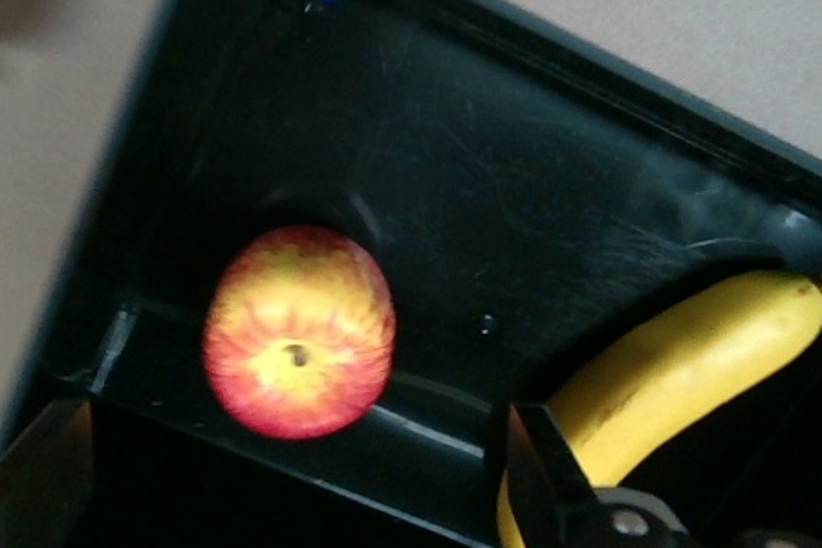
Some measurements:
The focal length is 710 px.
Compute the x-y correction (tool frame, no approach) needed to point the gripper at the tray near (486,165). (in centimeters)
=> Right by 6.9 cm, then up by 5.3 cm.
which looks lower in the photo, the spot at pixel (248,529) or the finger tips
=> The spot at pixel (248,529).
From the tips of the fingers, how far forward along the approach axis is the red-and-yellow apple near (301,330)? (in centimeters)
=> Approximately 7.9 cm.
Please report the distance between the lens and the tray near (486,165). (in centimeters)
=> Approximately 29.5 cm.
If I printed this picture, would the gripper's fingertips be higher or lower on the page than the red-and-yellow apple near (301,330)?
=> Lower.
